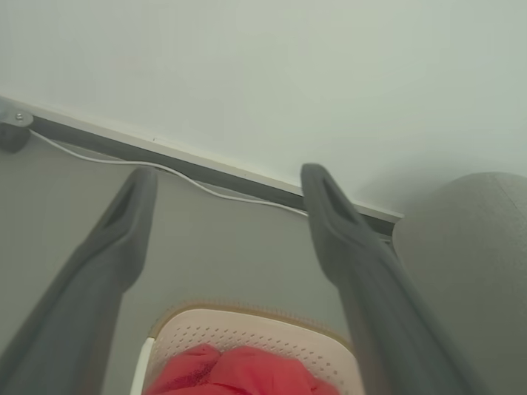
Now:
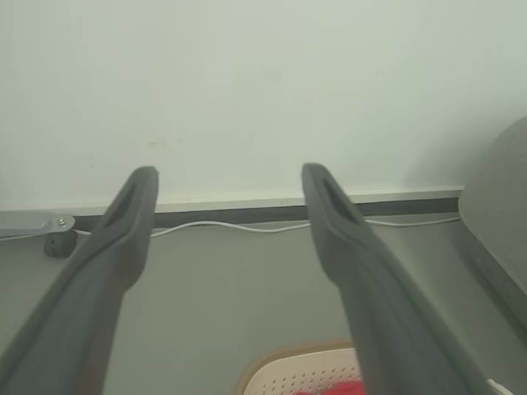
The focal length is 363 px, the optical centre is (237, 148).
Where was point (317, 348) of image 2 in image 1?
[239, 310]
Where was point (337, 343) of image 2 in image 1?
[260, 311]
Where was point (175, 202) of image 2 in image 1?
[139, 137]
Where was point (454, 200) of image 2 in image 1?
[390, 224]
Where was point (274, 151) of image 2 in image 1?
[253, 123]
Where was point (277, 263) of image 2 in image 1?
[218, 227]
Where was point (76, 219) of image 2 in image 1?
[35, 119]
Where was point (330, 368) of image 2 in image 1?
[241, 331]
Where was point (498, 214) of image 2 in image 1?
[427, 247]
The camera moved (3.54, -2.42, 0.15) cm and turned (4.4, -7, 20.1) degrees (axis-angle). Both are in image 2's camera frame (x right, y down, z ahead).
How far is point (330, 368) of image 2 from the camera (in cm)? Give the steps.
Same point in image 1: (241, 331)
Lens distortion: small
With the camera's turn undone = (241, 331) rotated by (-4.4, 7, -20.1) degrees = (358, 350)
Parallax in x = 358 − 330 = 28 px
Pixels from centre = 358 − 237 = 121 px
Depth = (focal length × move right − pixels from centre × move ahead) / parallax = (363 × 3.54 − 121 × 0.15) / 28 = (1285.02 − 18.15) / 28 = 1266.87 / 28 = 45.2 cm
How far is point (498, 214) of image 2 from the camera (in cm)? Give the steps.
Same point in image 1: (427, 247)
Lens distortion: too large to triangulate
Depth ≈ 59.2 cm
